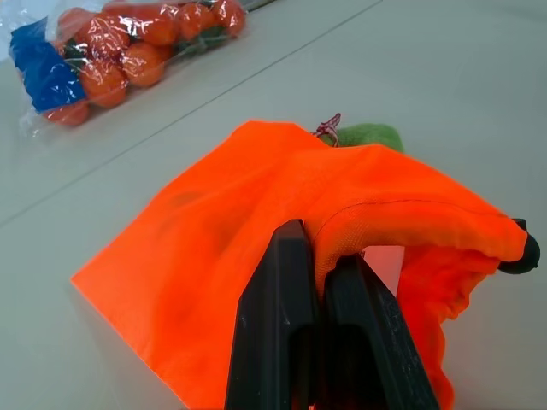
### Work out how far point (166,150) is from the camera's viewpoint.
~10.5 inches

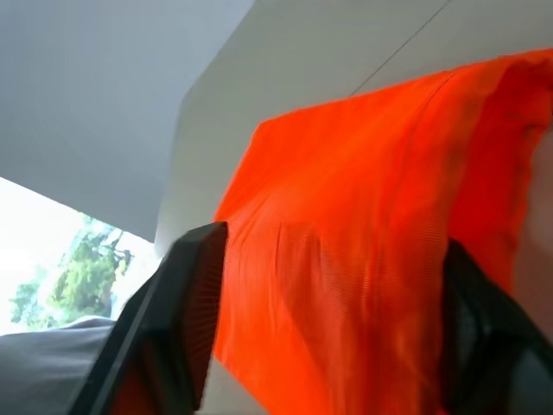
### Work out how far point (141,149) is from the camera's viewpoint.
~36.4 inches

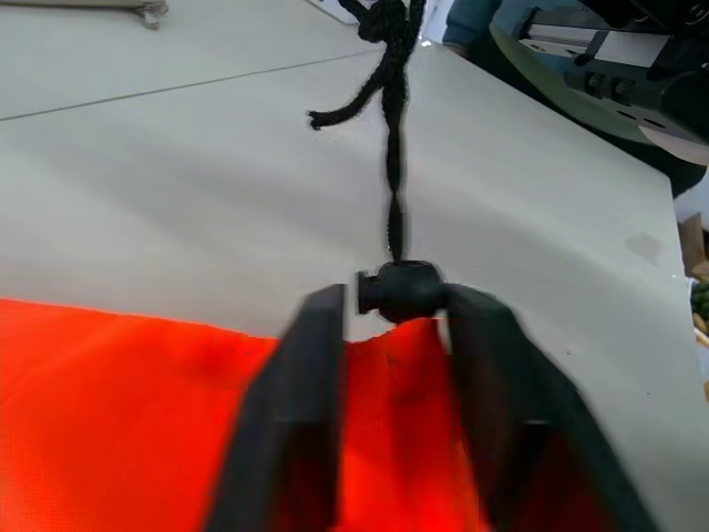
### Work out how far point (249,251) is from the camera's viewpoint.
~8.1 inches

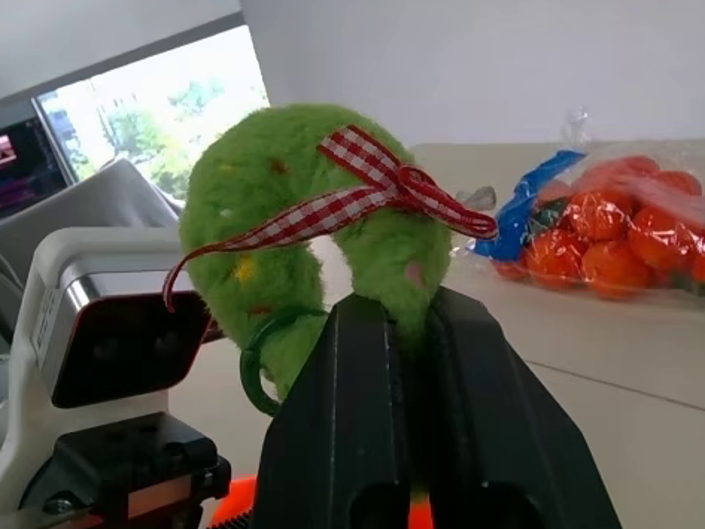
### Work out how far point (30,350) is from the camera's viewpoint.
~6.2 inches

